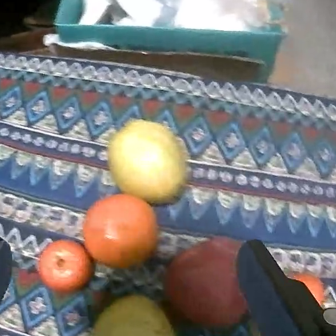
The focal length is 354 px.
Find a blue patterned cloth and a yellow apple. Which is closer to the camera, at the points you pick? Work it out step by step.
Blue patterned cloth: at (309, 183), depth ≈ 33.0 cm
Yellow apple: at (147, 160), depth ≈ 29.9 cm
Depths: 29.9 < 33.0
Closer: yellow apple
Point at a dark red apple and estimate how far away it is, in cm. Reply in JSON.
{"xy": [206, 284], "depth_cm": 23.7}
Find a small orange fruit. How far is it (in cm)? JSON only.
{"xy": [64, 267], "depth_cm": 27.0}
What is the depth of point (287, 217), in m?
0.317
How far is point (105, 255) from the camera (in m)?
0.275
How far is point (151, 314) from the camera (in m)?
0.235
